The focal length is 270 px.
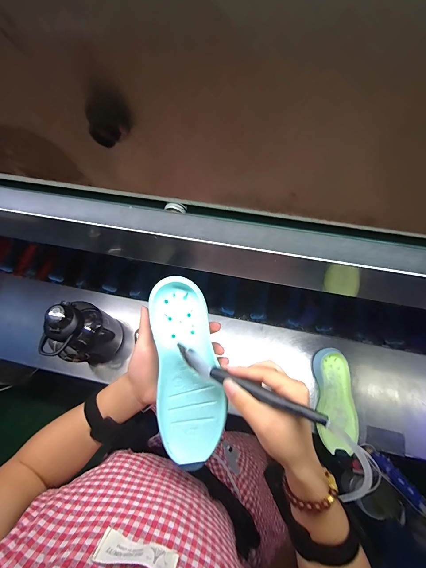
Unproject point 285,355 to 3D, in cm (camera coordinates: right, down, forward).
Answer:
(19.4, 19.0, 71.3)

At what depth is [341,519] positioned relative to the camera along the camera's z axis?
10.94 inches

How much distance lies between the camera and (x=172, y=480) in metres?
0.33

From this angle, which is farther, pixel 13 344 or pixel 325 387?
pixel 13 344

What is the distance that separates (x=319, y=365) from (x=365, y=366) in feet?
0.47

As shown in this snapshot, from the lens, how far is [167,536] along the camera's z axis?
0.24 metres

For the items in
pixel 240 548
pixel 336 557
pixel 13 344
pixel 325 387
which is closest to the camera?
pixel 336 557

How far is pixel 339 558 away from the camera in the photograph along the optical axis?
0.26 m

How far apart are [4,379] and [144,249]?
101.4cm

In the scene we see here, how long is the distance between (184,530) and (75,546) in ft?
0.31

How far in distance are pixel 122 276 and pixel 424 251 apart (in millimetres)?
798

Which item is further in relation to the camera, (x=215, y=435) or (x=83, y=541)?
(x=215, y=435)

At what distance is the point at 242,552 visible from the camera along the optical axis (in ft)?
1.32

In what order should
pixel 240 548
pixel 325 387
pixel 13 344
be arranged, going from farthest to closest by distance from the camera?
pixel 13 344 → pixel 325 387 → pixel 240 548

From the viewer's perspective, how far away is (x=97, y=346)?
0.70 meters

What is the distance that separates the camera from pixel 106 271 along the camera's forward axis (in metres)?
0.88

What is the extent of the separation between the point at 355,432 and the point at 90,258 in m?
0.88

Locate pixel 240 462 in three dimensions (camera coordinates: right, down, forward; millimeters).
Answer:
(55, 351, 524)

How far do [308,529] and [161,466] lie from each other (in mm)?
184

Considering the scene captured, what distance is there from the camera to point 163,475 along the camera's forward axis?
1.082 feet

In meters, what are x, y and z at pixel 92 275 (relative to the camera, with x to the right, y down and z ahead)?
(-0.399, -0.027, 0.880)

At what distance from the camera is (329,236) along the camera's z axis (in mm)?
348

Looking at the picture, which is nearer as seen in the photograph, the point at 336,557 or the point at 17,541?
the point at 17,541
